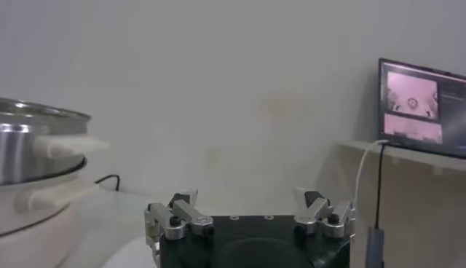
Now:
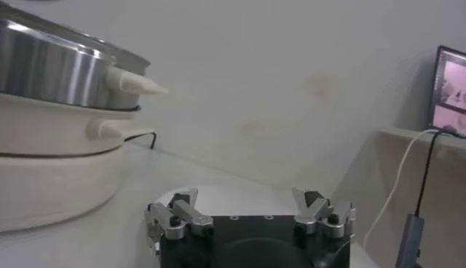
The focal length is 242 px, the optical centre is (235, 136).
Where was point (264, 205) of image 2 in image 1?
hidden
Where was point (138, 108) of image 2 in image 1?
[84, 163]
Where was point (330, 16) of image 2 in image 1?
[278, 41]
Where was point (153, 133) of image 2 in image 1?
[116, 176]
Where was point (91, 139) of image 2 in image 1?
[22, 213]
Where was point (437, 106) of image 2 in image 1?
[386, 114]
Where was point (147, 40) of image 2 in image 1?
[101, 81]
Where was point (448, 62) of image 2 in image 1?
[389, 73]
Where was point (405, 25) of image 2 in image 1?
[347, 42]
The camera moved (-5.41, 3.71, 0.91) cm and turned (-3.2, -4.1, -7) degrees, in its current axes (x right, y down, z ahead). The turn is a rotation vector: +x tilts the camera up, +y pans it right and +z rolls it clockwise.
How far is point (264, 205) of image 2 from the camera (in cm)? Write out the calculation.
Match in image 1: hidden, so can't triangulate
Depth by eye ≈ 53.3 cm
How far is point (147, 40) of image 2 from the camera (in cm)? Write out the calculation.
Match in image 1: (101, 81)
Lens distortion: small
Without the rotation = (101, 81) rotated by (3.2, 4.1, 7) degrees = (129, 54)
Disparity in x = 129 - 147 = -18 px
Pixels from centre = 129 - 235 = -106 px
Depth = (focal length * move right - pixels from centre * move ahead) / disparity = (242 * (-5.41) - (-106) * 0.91) / (-18) = (-1309.22 - (-96.46)) / (-18) = -1212.76 / (-18) = 67.4 cm
